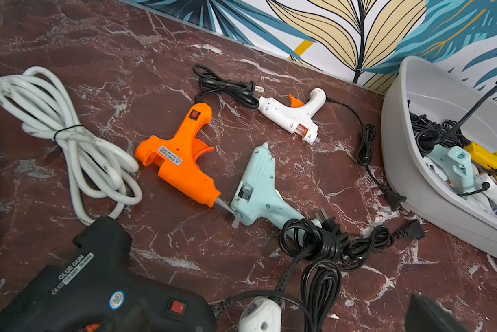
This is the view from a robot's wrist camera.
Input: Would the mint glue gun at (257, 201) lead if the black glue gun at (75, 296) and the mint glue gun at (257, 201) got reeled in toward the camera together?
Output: no
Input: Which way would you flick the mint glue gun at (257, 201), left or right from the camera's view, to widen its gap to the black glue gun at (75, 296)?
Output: right
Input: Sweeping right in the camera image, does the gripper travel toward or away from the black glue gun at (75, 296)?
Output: away from
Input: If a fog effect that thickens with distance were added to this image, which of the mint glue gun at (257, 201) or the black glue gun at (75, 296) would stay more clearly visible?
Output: the black glue gun
